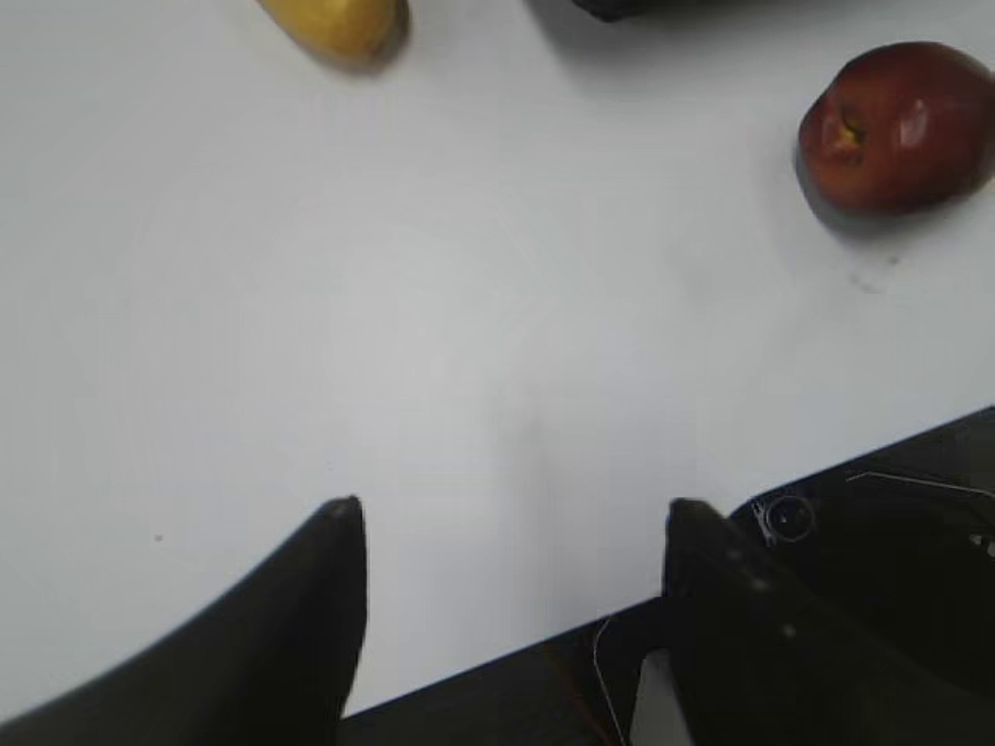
the yellow fruit in-plane end effector correction (millimeters)	left 76, up 88
required lateral move for the apple	right
required vertical end effector shift to the apple, wrist frame (millimeters)	up 50
